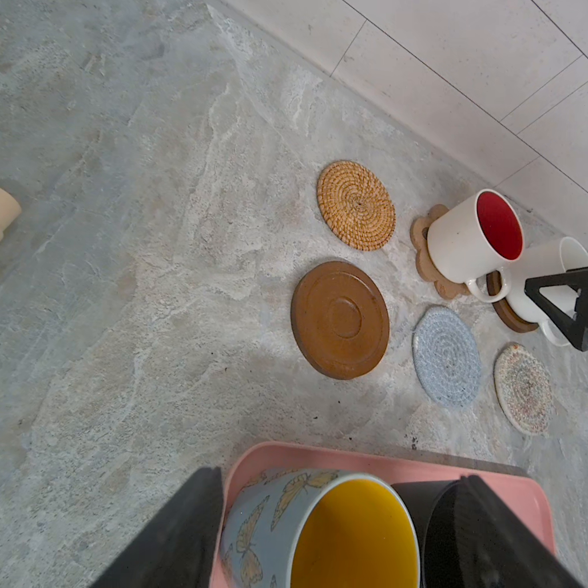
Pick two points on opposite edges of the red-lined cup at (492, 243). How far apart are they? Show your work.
Real size ≈ 10.8 cm
Endpoints: (443, 276), (521, 224)
Size in pixels = sqrt((521 - 443)^2 + (276 - 224)^2) = 94 px
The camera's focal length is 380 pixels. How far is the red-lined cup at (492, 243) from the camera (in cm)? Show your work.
Depth = focal length * real size / size in pixels = 380 * 10.8 / 94 = 43.7 cm
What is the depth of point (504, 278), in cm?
43.8
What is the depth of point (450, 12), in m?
0.451
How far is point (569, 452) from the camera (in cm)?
51.5
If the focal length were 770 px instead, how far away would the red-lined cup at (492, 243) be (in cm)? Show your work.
Depth = focal length * real size / size in pixels = 770 * 10.8 / 94 = 88.5 cm
